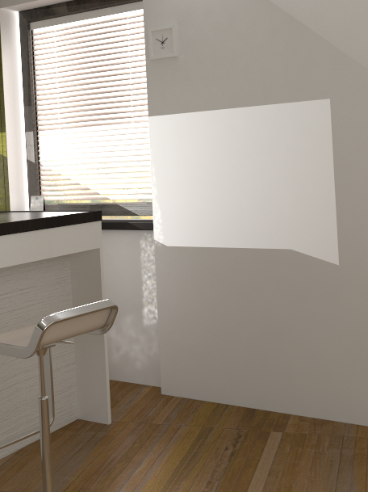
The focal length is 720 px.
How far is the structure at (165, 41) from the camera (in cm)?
408.9
